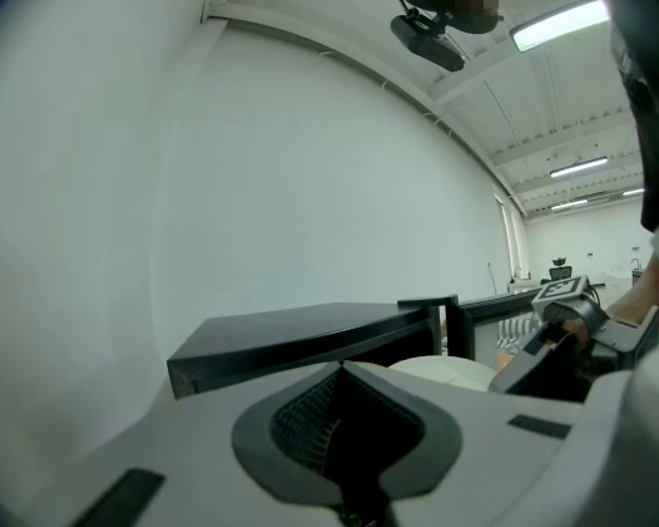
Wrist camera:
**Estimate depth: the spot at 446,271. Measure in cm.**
The camera is 126.8 cm from the spot at 446,271.

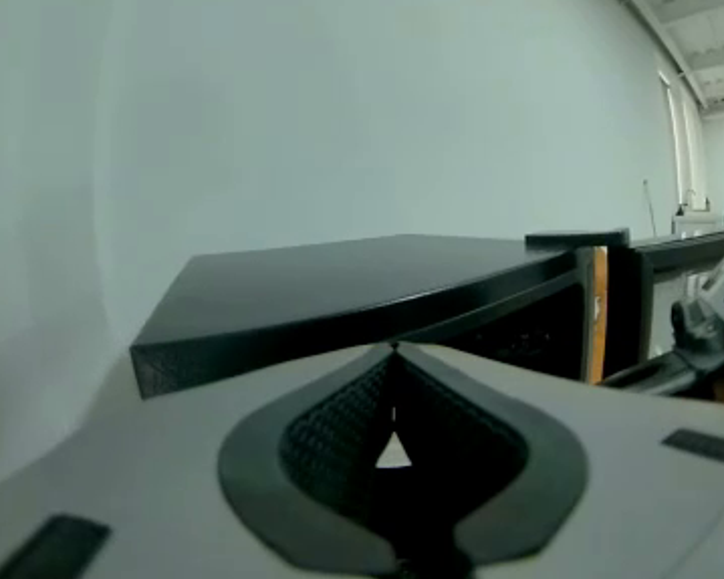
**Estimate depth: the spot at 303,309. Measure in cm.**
The camera is 15.9 cm from the spot at 303,309.

